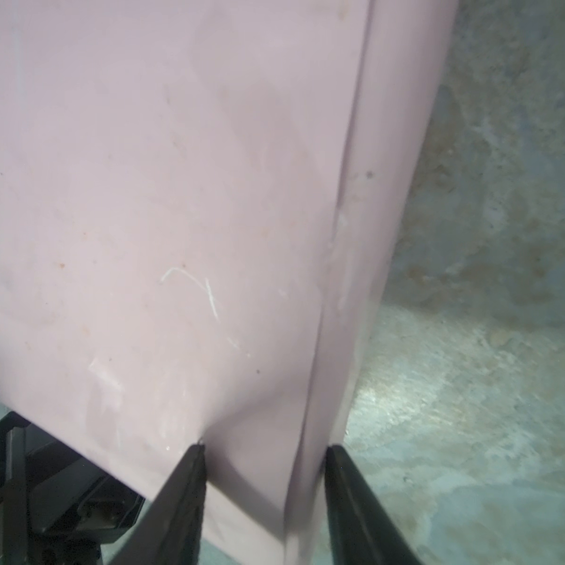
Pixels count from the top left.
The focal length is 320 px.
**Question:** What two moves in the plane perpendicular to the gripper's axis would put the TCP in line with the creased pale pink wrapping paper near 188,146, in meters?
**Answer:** Left by 0.02m and up by 0.08m.

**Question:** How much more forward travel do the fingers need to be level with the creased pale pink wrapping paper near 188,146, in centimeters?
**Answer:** 2cm.

